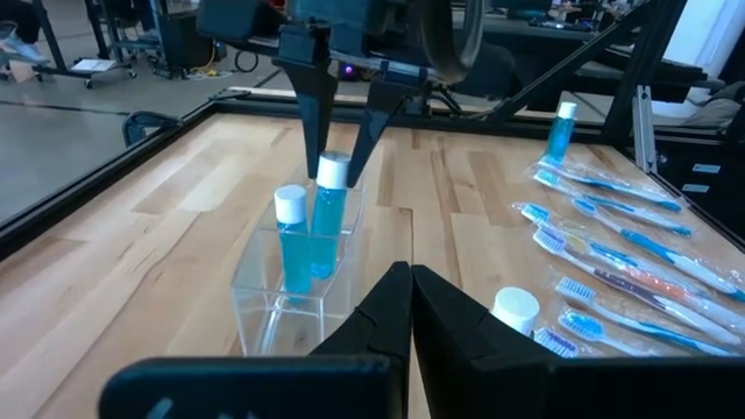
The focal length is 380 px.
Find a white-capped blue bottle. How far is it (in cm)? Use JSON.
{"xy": [334, 161], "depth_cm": 24.8}
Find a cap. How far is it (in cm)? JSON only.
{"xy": [516, 309], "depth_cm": 20.0}
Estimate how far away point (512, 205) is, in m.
0.477
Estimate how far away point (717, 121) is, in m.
0.717
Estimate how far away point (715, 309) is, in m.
0.327
